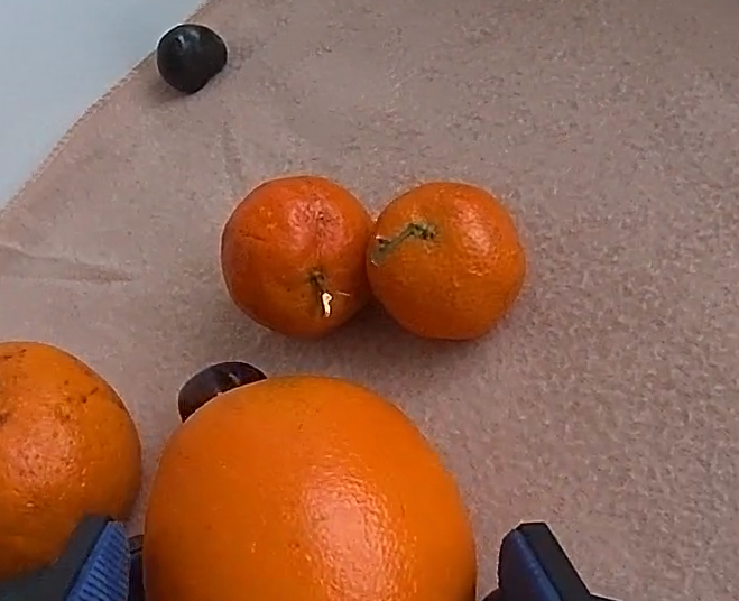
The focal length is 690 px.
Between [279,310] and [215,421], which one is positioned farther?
[279,310]

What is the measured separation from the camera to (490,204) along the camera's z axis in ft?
0.507

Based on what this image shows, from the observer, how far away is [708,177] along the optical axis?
0.161 m

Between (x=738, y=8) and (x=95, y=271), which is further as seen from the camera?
(x=95, y=271)

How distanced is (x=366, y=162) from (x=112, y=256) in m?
0.097

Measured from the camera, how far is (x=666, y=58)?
0.599 feet

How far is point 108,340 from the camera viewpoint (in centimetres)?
21.4

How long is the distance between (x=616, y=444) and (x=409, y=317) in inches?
2.17

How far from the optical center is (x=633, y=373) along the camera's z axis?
5.80 inches

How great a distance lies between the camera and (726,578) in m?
0.119

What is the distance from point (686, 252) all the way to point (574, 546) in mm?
74

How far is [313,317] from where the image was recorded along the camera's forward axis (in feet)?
0.555

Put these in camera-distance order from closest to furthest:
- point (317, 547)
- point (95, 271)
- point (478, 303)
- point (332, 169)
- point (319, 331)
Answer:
point (317, 547), point (478, 303), point (319, 331), point (332, 169), point (95, 271)

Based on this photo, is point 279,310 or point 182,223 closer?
point 279,310

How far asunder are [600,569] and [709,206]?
3.59 inches

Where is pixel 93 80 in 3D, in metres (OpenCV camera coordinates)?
(-0.113, -0.095, 0.264)

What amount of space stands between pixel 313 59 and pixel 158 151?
0.068 metres

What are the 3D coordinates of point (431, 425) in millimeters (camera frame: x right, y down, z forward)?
(15, 29, 161)

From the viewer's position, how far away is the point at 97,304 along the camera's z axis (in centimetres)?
22.4

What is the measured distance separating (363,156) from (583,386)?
0.324ft

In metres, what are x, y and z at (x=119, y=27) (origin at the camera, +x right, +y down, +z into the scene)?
(-0.101, -0.116, 0.259)

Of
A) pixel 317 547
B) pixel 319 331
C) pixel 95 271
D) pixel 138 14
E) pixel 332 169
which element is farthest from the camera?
pixel 138 14

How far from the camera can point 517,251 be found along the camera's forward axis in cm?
15.4
